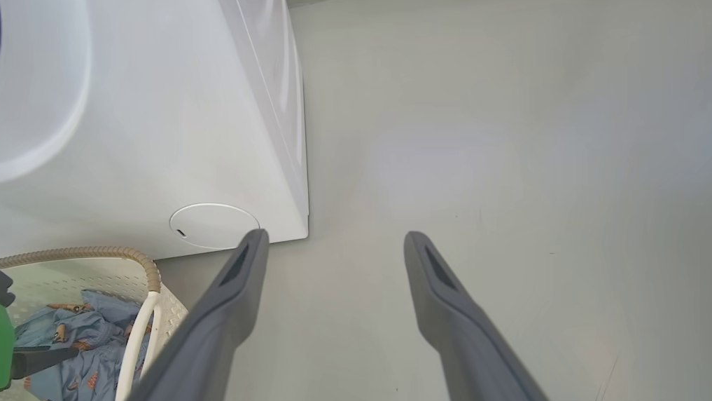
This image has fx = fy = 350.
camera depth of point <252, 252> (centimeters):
8.6
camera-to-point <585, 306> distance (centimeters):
40.5
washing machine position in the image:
<157, 107>
